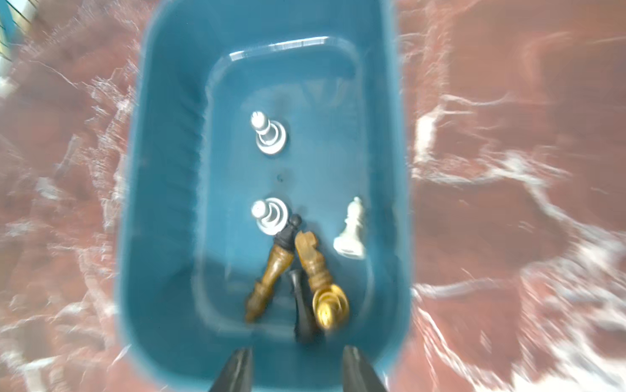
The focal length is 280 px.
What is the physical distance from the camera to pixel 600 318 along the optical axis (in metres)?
0.178

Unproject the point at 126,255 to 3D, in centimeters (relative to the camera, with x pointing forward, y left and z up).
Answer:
(16.5, 11.3, -3.4)

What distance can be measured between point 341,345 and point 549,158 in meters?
0.177

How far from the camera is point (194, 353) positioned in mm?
170

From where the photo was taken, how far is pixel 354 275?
0.651ft

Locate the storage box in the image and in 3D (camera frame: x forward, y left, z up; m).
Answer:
(168, 170), at (0.203, 0.106, 0.017)

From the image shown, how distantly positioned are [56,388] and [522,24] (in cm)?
45.4

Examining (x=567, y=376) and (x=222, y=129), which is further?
(x=222, y=129)

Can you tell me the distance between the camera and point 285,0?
21.1 centimetres

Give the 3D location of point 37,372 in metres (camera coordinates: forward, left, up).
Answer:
(0.228, 0.238, -0.142)

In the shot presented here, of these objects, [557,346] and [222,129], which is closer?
[557,346]

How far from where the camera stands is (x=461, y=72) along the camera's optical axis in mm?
220

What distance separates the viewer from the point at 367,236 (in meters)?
0.199

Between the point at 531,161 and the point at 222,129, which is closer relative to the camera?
the point at 531,161

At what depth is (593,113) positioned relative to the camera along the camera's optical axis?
0.200 m

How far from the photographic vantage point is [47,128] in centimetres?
27.8

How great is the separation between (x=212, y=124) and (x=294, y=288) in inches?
5.70

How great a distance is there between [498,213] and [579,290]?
59 millimetres
